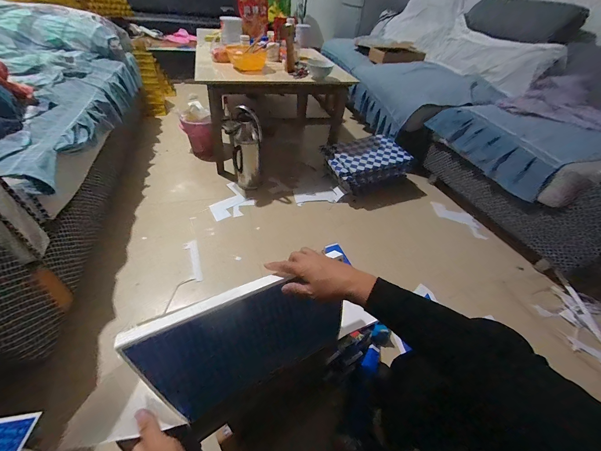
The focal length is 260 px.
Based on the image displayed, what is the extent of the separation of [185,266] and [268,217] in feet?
1.504

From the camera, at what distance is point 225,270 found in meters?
1.059

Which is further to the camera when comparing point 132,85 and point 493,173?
point 132,85

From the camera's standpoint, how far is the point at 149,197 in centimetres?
135.6

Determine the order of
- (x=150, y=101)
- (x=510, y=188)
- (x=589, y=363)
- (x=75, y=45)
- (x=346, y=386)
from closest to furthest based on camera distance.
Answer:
1. (x=346, y=386)
2. (x=589, y=363)
3. (x=510, y=188)
4. (x=75, y=45)
5. (x=150, y=101)

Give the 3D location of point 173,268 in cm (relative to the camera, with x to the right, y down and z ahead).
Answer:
(-51.4, 17.4, 105.4)

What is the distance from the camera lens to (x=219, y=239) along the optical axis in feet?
3.840

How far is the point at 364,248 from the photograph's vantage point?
1.425 metres

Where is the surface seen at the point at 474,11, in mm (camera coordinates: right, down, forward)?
(1176, -1446, 1757)

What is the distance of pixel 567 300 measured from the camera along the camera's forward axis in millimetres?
1082

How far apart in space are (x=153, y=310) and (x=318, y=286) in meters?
0.753

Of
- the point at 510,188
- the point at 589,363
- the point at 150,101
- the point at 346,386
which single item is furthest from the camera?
the point at 150,101

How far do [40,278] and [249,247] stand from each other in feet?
2.217

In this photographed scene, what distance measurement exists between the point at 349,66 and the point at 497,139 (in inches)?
71.52

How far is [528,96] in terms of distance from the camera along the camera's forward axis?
163.6 centimetres

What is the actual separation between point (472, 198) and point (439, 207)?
0.547ft

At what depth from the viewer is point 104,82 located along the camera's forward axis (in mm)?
1323

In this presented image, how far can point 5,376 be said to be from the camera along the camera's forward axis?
23.63 inches

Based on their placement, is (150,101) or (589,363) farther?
(150,101)

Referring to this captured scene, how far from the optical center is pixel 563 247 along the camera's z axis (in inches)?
48.50

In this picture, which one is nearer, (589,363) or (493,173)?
(589,363)

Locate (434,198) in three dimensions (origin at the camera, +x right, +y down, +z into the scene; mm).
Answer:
(820, -168, 1587)

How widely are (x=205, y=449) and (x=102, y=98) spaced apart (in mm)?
1443
